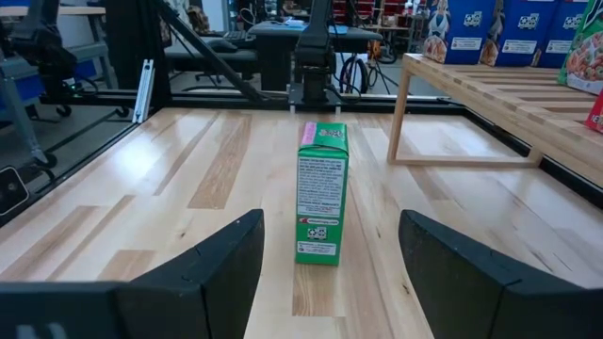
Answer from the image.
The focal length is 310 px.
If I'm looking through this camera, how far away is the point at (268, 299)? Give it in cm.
27.0 cm.

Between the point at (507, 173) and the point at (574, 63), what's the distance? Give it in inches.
10.6 in.

